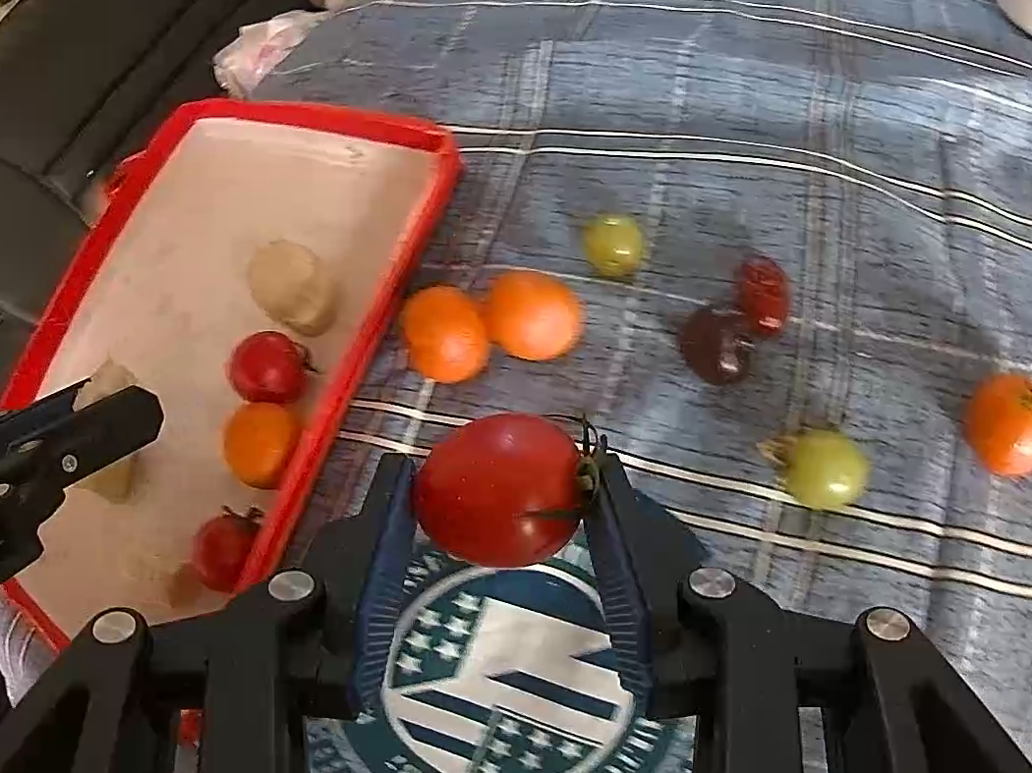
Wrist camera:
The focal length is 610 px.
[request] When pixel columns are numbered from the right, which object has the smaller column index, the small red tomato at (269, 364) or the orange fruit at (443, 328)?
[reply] the orange fruit
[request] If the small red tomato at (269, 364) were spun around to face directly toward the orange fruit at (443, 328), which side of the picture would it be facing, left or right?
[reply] right
